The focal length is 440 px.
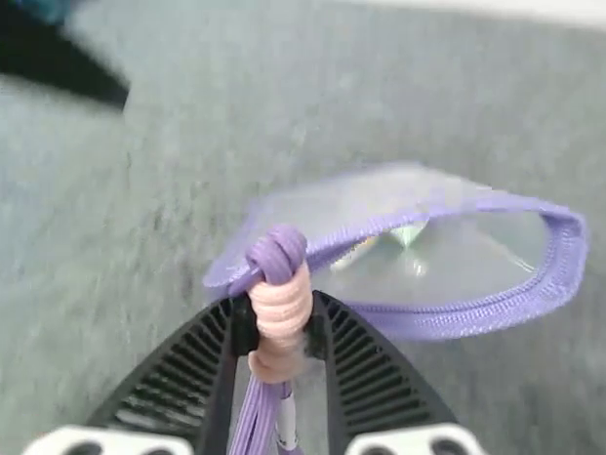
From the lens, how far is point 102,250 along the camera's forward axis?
354 mm

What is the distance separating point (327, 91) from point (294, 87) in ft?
0.11

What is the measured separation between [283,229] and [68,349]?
260mm

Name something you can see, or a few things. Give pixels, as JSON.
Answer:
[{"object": "purple cord", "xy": [248, 428]}, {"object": "purple see-through pouch", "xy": [568, 259]}]

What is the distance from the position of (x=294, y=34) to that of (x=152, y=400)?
469 millimetres

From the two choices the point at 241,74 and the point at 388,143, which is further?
the point at 241,74

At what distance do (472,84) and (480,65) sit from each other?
28mm

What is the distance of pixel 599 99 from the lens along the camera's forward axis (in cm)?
37.1

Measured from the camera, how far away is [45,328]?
0.32 m

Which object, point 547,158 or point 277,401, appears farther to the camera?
point 547,158

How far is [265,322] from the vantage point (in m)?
0.12

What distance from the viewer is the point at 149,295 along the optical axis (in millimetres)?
325

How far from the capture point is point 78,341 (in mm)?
312

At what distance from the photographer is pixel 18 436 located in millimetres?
279

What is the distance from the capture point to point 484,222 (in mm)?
319

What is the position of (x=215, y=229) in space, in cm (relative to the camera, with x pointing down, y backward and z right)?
(0.2, -35.1, -7.0)

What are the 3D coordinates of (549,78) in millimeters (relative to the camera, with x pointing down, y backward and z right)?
(-134, -393, 223)

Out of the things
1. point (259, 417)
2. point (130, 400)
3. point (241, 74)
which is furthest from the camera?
point (241, 74)
